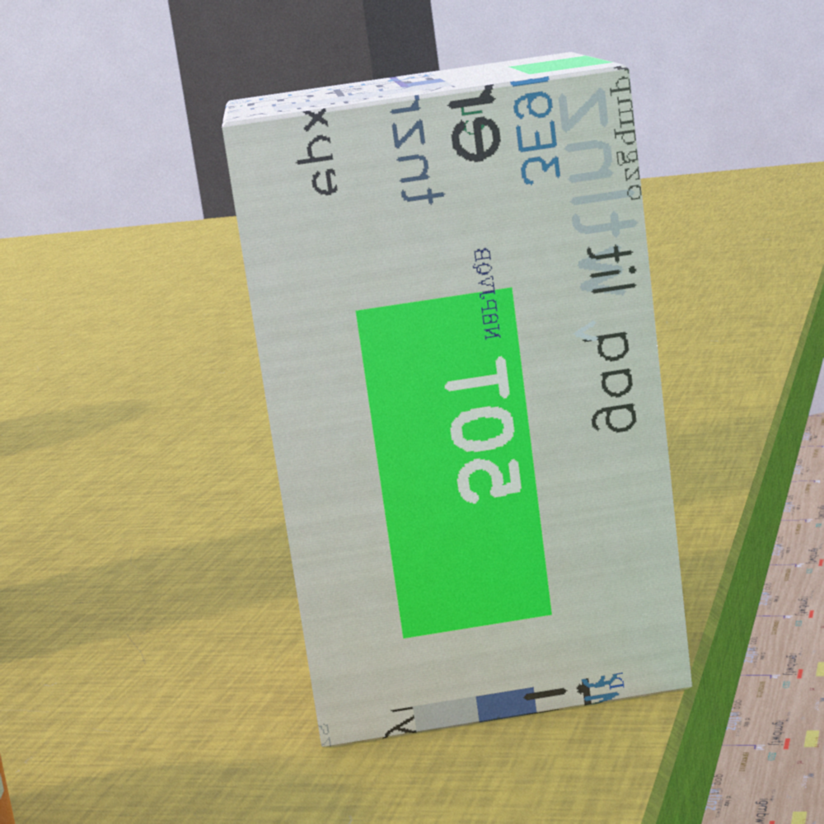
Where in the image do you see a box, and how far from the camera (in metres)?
(463, 391), 0.355 metres

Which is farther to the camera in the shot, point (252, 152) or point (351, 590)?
point (351, 590)

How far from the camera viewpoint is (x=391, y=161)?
13.49 inches

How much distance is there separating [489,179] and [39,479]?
0.312m

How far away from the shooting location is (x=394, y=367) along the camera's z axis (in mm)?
353

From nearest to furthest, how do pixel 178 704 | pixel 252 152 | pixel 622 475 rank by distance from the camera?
pixel 252 152
pixel 622 475
pixel 178 704

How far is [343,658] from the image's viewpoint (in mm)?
367

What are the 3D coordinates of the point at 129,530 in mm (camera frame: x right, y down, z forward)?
(-87, 36, 541)

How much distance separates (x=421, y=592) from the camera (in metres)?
0.365

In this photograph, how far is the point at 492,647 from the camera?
14.53 inches

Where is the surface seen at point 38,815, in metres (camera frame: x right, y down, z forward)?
(-0.076, 0.082, 0.360)

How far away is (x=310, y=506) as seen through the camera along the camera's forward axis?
358mm

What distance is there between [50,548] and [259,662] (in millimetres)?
134

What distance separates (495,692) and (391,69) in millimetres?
1439

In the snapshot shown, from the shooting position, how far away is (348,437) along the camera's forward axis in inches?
13.99

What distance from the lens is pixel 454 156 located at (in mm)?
344

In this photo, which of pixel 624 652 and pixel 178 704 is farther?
pixel 178 704

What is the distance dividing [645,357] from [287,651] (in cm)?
12.6
